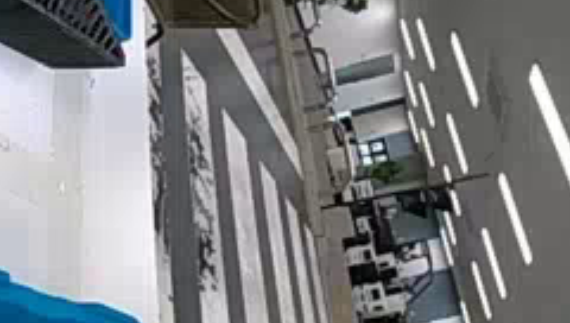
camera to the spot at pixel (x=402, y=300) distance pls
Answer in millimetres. 7362
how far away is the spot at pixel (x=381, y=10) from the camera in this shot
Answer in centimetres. 718.1
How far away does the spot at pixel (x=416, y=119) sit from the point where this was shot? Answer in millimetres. 7028
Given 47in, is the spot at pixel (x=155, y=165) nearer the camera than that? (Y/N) N
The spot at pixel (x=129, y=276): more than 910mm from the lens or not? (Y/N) N
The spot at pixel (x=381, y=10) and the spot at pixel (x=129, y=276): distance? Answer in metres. 7.095
